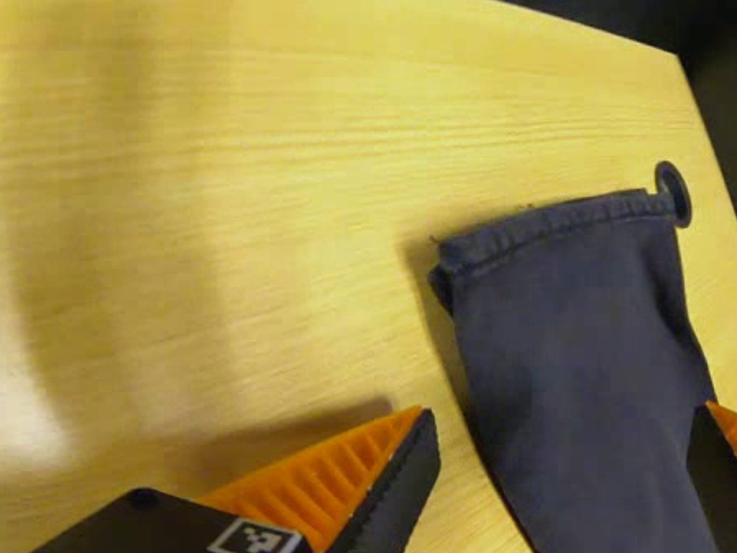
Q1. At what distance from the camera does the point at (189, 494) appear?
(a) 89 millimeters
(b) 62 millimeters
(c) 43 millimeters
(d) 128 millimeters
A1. d

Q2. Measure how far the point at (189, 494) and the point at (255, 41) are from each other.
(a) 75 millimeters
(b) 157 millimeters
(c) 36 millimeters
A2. b

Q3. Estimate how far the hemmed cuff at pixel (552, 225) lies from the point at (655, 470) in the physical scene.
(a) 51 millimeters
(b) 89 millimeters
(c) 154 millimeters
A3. c

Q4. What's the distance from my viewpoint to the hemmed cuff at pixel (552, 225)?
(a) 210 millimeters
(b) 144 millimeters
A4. a

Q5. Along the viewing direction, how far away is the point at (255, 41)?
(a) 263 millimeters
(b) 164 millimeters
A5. b

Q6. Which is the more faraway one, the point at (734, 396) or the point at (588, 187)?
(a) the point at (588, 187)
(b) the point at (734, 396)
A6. b

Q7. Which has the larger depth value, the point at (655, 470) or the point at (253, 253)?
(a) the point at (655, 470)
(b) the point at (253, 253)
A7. a

